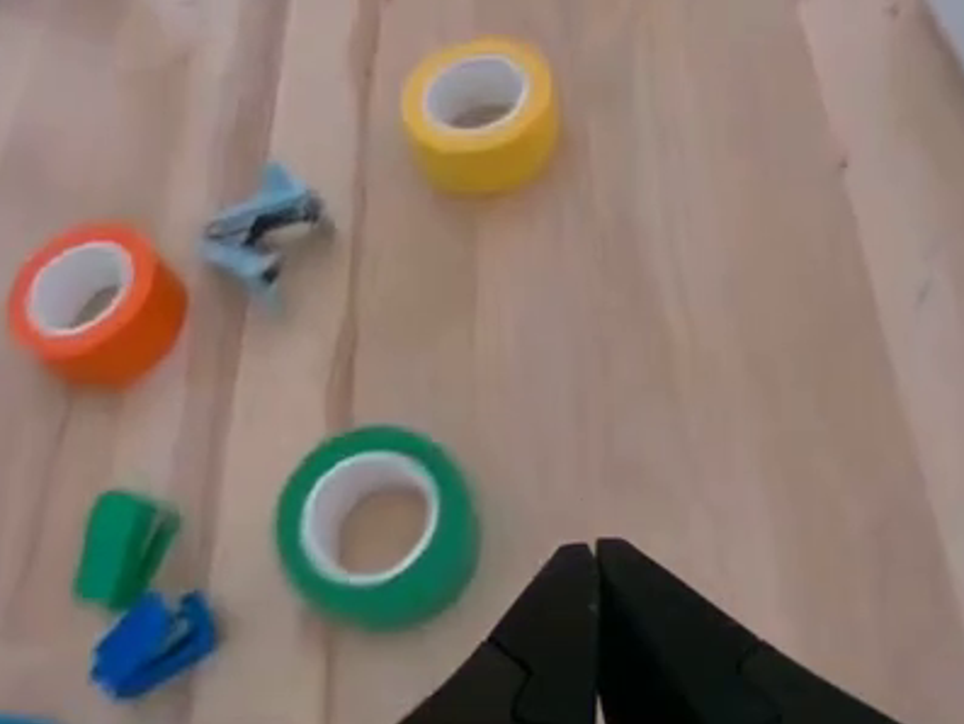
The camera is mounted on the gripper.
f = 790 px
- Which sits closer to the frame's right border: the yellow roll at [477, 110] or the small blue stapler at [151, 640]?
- The yellow roll.
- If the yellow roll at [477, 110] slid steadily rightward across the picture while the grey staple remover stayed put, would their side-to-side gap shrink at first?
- No.
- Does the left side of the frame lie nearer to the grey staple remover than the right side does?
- Yes.
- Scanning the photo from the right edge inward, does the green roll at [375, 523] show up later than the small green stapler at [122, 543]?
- No.
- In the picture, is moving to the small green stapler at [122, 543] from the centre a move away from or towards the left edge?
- Towards.
